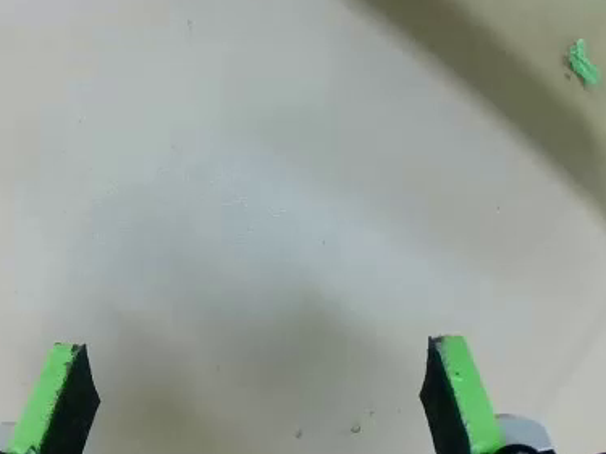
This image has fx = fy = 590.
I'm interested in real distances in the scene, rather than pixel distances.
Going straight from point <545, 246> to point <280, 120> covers 0.146 m.
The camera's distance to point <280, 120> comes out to 0.248 m.
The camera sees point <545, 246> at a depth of 0.277 m.
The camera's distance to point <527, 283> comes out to 0.274 m.
